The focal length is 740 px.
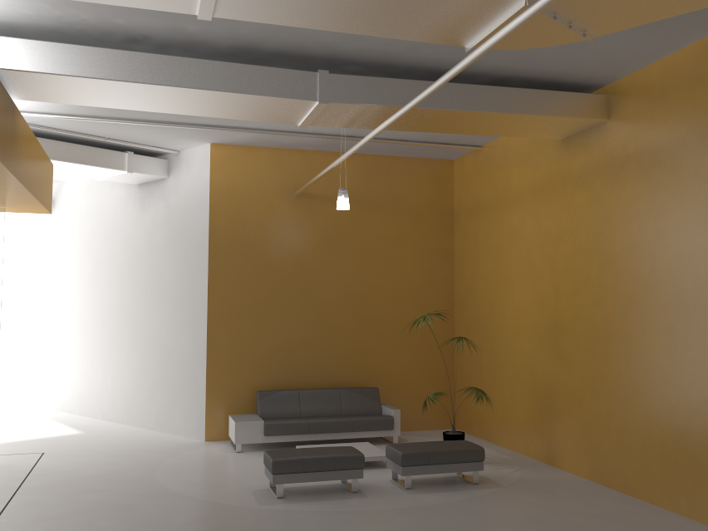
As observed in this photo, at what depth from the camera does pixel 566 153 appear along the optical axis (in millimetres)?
9039

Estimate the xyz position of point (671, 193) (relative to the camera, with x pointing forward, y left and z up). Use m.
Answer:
(7.18, -3.13, 0.71)

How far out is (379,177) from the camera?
39.5 feet

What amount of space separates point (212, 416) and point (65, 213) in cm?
604

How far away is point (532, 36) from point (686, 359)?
3428 millimetres

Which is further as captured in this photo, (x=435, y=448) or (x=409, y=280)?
(x=409, y=280)

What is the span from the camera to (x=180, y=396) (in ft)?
38.0

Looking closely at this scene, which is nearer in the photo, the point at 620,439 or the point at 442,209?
the point at 620,439

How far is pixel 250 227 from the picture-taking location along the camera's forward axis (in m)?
11.4

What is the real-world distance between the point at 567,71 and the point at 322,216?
5009mm

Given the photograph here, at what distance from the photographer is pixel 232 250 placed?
11338 mm

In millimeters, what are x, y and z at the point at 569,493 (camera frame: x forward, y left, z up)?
(7849, -2312, -2441)

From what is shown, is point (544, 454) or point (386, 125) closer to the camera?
point (386, 125)

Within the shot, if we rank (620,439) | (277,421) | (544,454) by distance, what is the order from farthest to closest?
(277,421), (544,454), (620,439)

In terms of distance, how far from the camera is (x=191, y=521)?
689cm

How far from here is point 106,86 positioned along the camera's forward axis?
6949mm

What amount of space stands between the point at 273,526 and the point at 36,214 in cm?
1127

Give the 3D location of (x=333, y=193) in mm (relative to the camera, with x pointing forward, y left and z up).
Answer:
(11822, 325, 1160)

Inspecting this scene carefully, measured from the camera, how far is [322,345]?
458 inches

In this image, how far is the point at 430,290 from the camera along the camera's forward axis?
39.9 ft

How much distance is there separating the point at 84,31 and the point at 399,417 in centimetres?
669

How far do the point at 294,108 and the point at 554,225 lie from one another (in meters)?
3.75

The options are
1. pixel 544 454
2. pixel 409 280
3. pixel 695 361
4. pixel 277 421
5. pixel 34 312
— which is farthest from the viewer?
pixel 34 312
